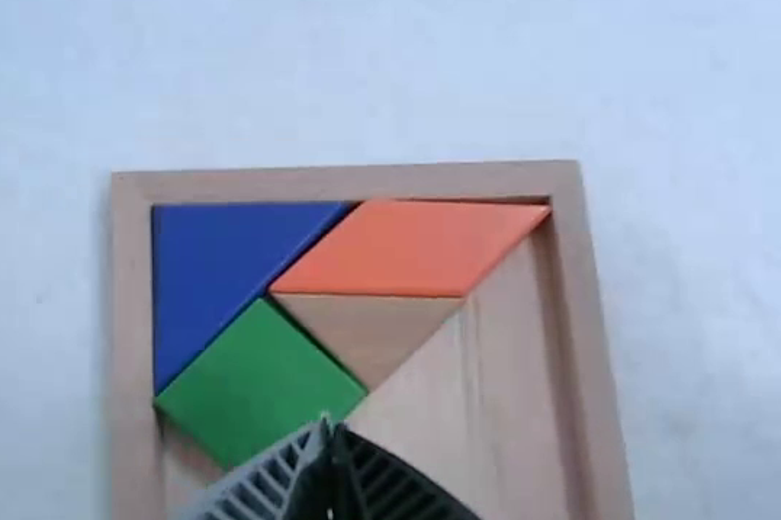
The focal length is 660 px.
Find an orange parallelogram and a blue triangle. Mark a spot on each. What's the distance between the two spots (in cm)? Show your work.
Orange parallelogram: pixel (411, 247), depth: about 15.5 cm
Blue triangle: pixel (215, 262), depth: about 15.2 cm
Gap in the image plane: about 4.6 cm
Depth gap = 15.5 - 15.2 = 0.3 cm
Total distance = sqrt(gap in the image plane^2 + depth gap^2) = sqrt(4.6^2 + 0.3^2) = 4.6 cm
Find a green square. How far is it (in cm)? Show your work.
Position in the image: (259, 385)
Opposite edges: (206, 451), (314, 344)
Apparent size = sqrt((314 - 206)^2 + (451 - 344)^2) = 152 px
Actual size: about 3.4 cm
Depth = focal length * actual size / apparent size = 660 * 3.4 / 152 = 14.8 cm
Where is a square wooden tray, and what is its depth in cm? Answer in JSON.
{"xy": [600, 414], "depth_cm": 15.2}
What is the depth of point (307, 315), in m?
0.152
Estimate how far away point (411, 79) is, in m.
0.160
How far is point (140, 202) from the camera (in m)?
0.153
